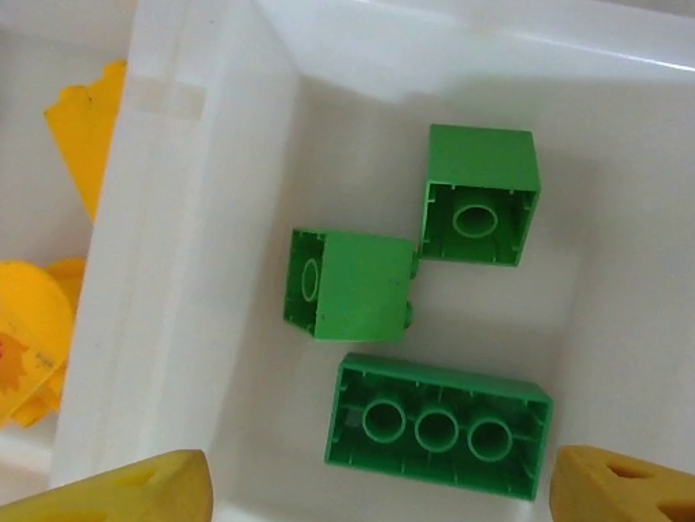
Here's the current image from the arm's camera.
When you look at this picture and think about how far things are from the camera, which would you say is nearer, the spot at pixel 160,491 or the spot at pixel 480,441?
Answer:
The spot at pixel 160,491
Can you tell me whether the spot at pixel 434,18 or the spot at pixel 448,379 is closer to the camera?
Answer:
The spot at pixel 434,18
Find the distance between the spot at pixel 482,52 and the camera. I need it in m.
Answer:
0.111 m
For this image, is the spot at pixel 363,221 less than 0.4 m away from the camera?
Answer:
Yes
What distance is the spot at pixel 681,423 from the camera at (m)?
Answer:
0.100 m
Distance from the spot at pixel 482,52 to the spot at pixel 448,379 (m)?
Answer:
0.091 m
